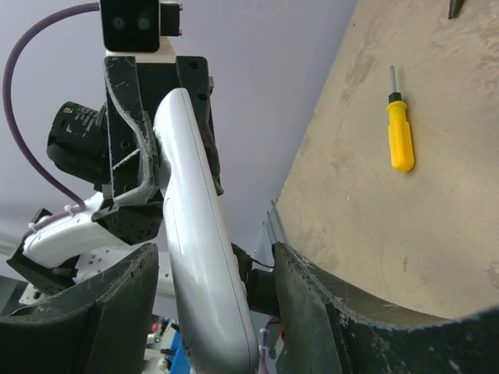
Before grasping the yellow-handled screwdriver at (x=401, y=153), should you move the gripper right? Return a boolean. true
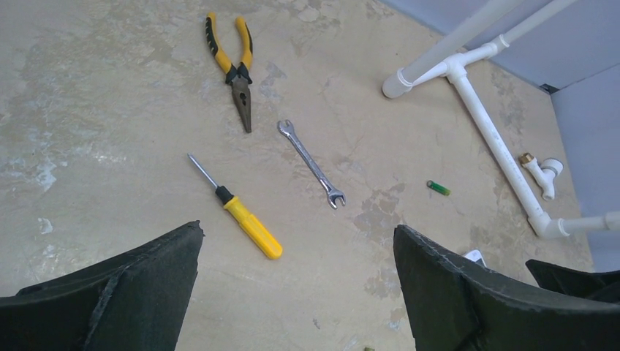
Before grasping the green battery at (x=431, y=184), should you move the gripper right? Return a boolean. true
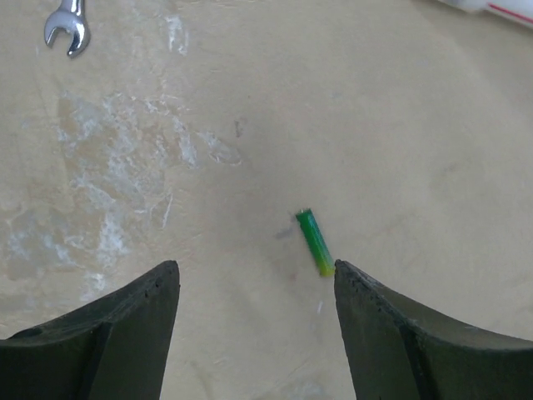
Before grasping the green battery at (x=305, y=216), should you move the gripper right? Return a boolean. true
